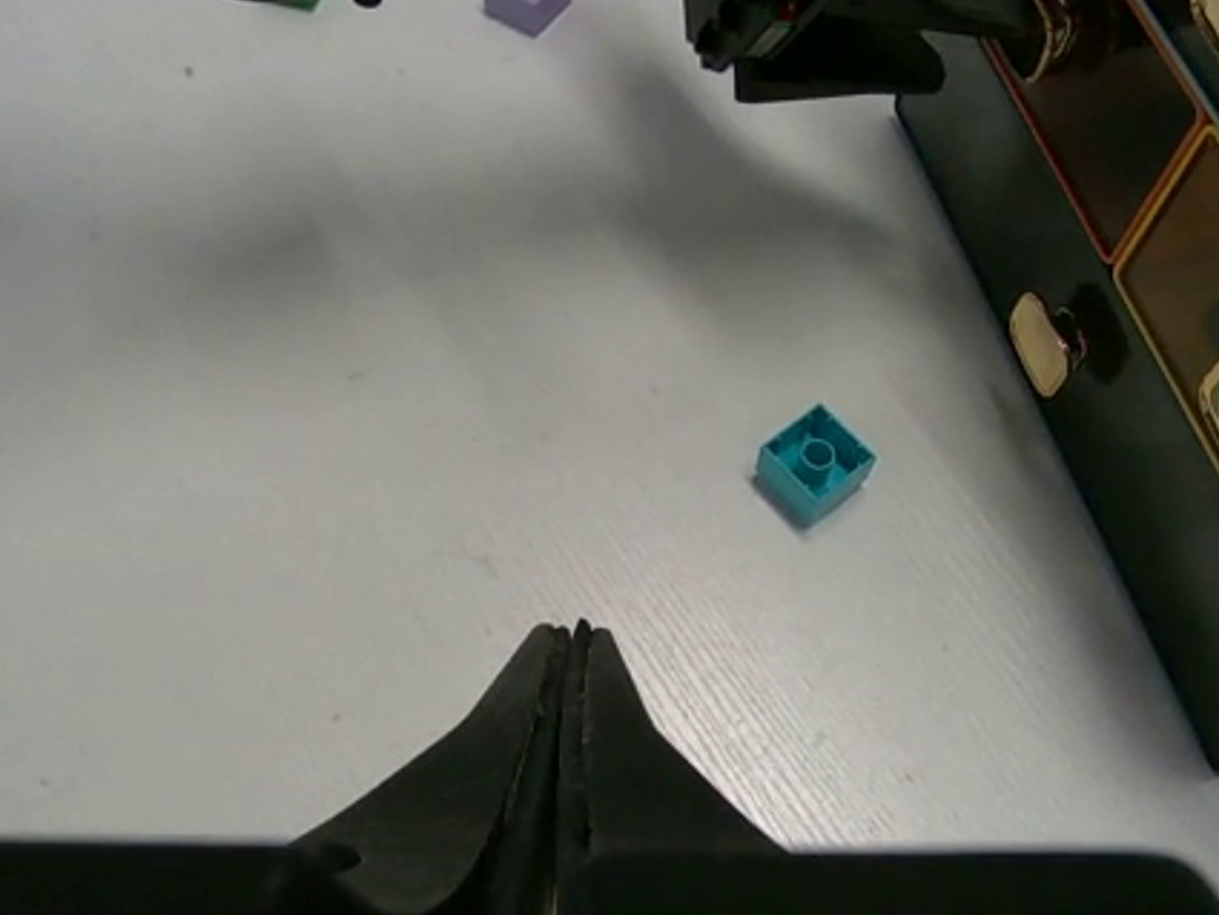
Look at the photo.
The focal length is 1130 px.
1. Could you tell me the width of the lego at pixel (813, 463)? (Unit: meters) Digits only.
0.040
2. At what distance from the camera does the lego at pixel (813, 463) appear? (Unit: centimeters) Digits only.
44.0
